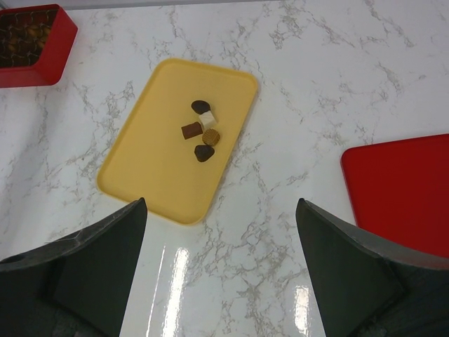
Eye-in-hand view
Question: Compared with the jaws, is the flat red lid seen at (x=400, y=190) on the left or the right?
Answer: right

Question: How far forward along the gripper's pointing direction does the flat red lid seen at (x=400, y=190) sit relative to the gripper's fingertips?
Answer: 0.155 m

